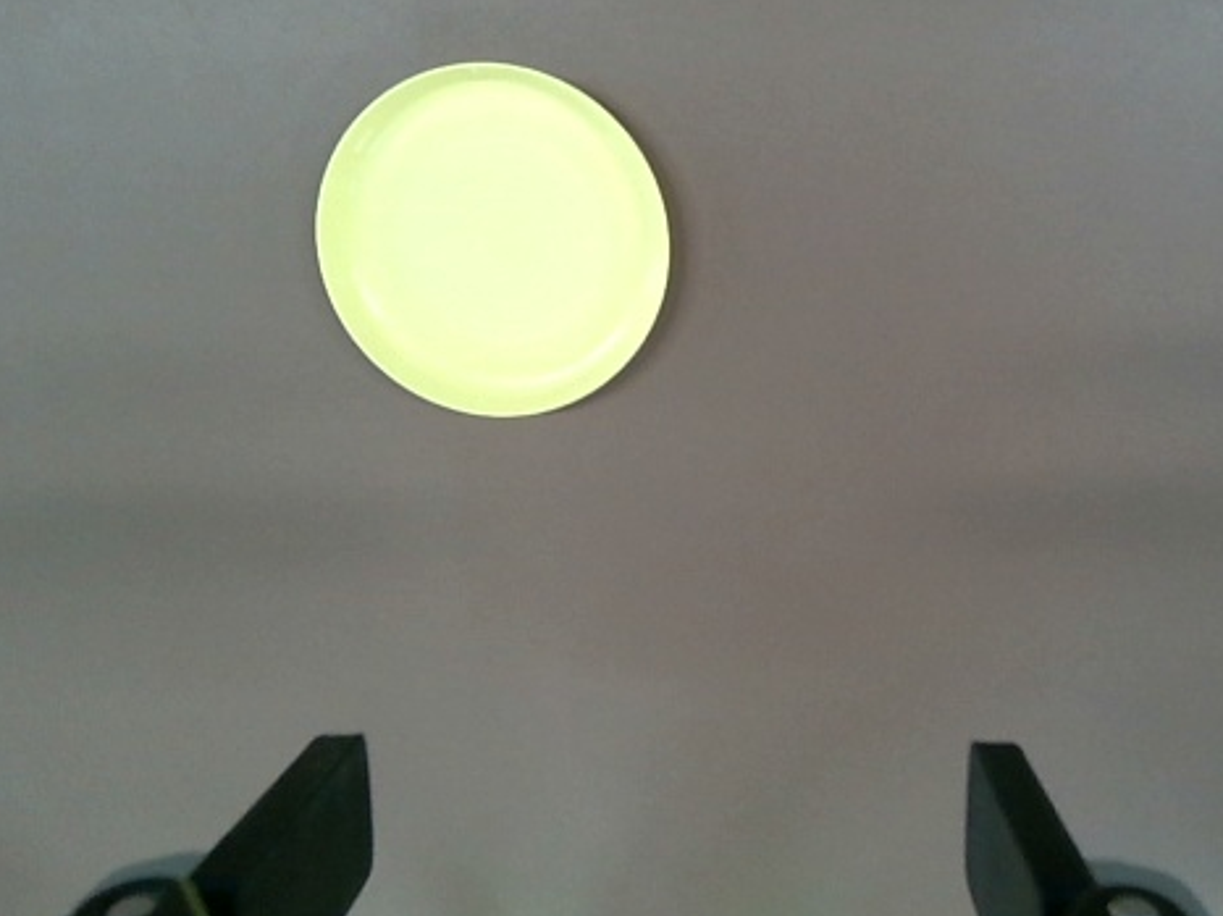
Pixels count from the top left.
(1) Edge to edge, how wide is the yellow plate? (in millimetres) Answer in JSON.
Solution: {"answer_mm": 186}
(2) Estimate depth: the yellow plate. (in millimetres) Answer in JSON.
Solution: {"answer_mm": 546}
